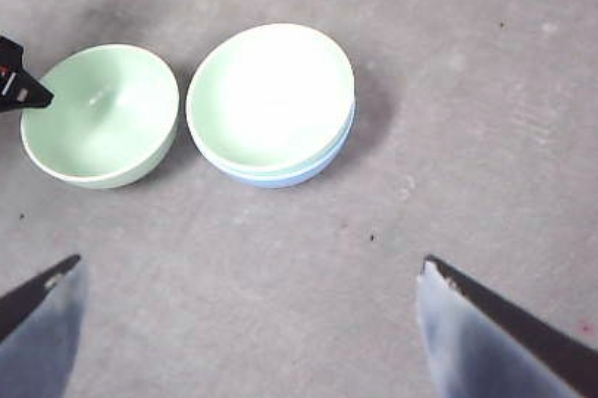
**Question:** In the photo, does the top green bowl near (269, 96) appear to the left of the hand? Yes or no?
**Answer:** No.

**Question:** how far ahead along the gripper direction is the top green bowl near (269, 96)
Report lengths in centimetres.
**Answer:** 43.7 centimeters.

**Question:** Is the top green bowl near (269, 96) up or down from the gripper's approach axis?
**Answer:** Down.

